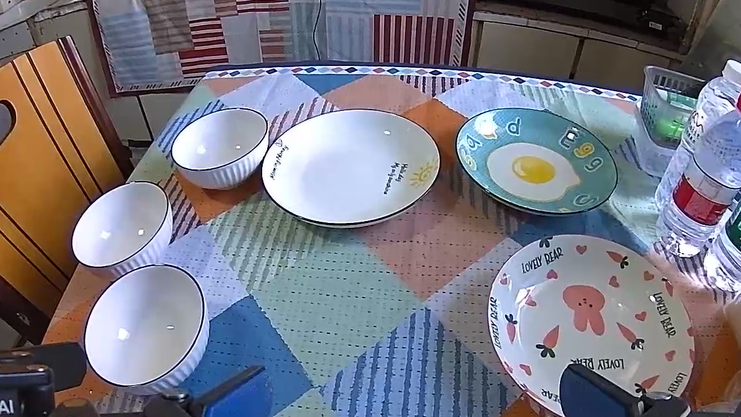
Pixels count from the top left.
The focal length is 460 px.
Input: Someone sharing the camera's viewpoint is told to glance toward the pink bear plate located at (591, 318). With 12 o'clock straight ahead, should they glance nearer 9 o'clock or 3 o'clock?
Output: 3 o'clock
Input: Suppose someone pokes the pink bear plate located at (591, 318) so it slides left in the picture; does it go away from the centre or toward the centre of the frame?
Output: toward the centre
